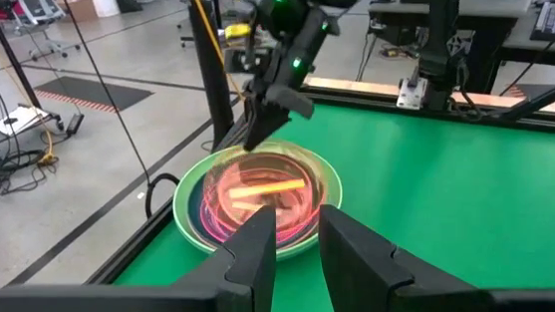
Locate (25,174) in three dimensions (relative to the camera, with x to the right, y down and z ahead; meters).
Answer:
(-1.758, 0.132, 2.163)

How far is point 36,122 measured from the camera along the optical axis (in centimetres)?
246.7

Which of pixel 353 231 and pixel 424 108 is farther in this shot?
pixel 424 108

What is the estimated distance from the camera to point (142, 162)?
2.20m

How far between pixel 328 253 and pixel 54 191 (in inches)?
94.08

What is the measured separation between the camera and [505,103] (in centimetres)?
77.0

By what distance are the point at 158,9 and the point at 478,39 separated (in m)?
6.58

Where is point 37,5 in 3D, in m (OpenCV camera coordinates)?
(-3.325, -2.082, 4.385)

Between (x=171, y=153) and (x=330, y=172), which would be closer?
(x=330, y=172)

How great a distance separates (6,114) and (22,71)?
38.8 cm

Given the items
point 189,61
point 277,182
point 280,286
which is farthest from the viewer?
point 189,61

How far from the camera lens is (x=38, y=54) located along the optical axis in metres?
4.34

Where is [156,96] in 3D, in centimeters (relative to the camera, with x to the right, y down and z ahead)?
(-120.5, -59.4, 319.6)

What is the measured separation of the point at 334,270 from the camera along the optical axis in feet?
0.29

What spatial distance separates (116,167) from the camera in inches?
85.83

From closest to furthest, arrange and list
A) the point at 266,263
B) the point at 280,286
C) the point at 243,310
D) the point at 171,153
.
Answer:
the point at 243,310
the point at 266,263
the point at 280,286
the point at 171,153

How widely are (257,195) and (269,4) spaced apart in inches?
10.25

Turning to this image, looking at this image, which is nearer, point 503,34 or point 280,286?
point 280,286

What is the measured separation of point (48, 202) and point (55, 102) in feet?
5.69

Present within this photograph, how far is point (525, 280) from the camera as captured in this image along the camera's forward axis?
0.39 meters

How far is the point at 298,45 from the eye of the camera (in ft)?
1.41

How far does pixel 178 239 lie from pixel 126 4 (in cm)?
688.0

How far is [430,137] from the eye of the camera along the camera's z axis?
0.68 metres
